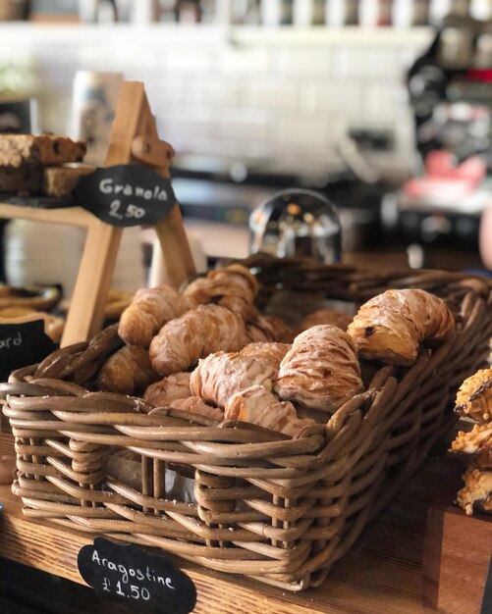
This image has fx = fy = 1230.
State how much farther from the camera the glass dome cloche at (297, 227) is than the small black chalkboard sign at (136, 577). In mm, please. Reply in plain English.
The difference in camera distance, the glass dome cloche at (297, 227) minus the small black chalkboard sign at (136, 577), is 572 mm.
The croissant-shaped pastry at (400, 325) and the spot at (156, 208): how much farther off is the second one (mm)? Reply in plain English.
The extra depth of the spot at (156, 208) over the croissant-shaped pastry at (400, 325) is 266 mm.
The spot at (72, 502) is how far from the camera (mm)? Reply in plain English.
From the look of it, the spot at (72, 502) is 1027 mm from the camera.
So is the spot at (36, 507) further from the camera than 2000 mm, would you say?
no
